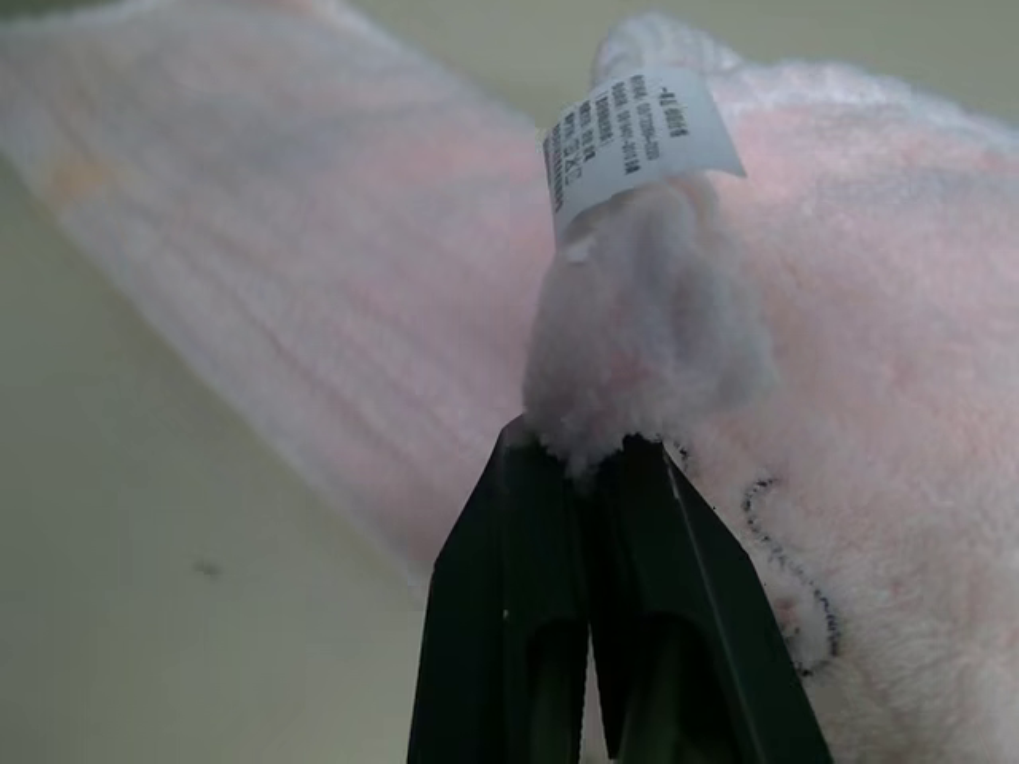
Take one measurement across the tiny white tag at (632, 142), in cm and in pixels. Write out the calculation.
True size ≈ 2.5 cm
Edge pixels: (546, 171), (718, 114)
Size in the image = √((718 − 546)² + (171 − 114)²) = 181 px
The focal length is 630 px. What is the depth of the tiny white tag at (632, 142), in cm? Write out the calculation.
Distance = focal length × true size ÷ size in the image = 630 × 2.5 ÷ 181 = 8.7 cm
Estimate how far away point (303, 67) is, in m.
0.23
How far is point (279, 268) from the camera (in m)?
0.17
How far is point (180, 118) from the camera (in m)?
0.21
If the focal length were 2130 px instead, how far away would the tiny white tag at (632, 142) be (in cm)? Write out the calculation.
Distance = focal length × true size ÷ size in the image = 2130 × 2.5 ÷ 181 = 29.4 cm
